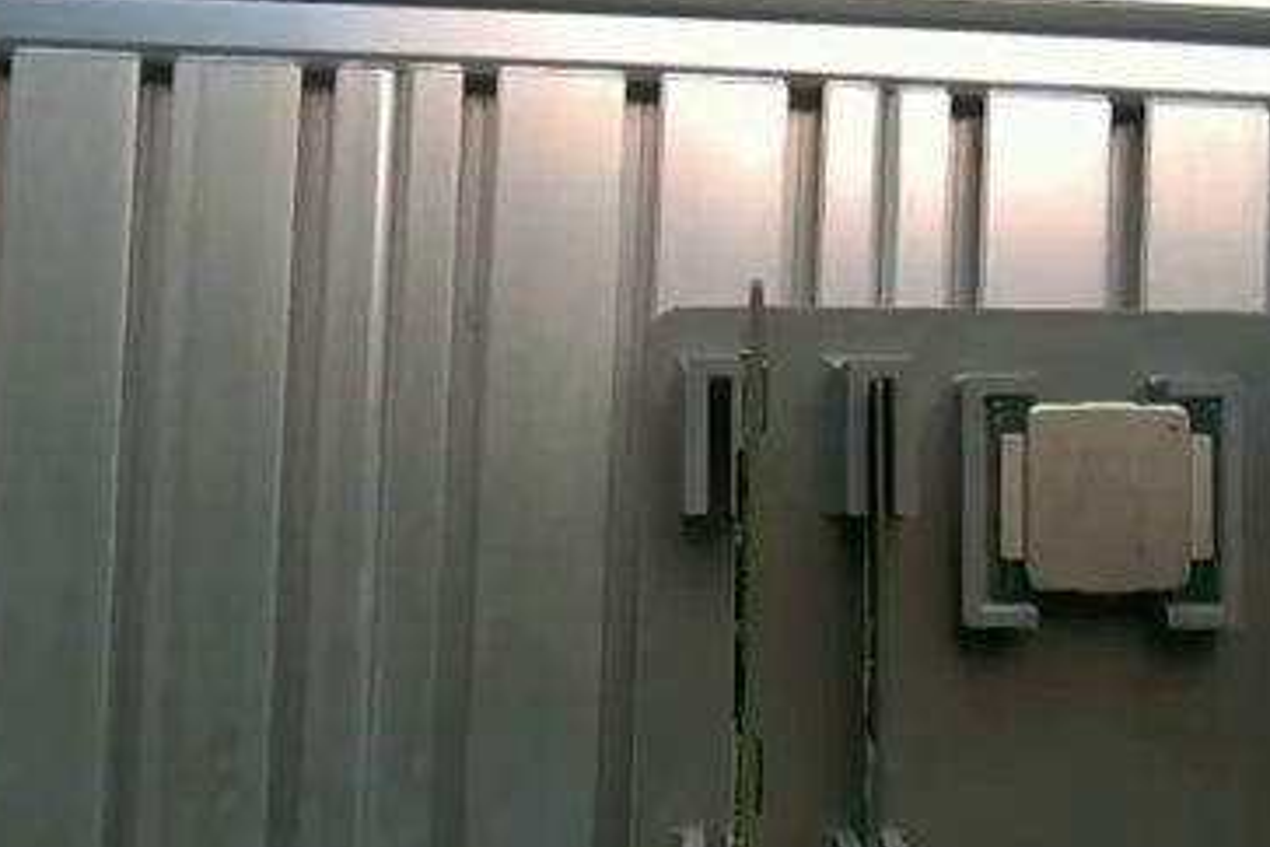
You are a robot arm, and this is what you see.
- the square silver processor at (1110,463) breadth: 38mm
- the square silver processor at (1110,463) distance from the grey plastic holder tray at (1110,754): 70mm
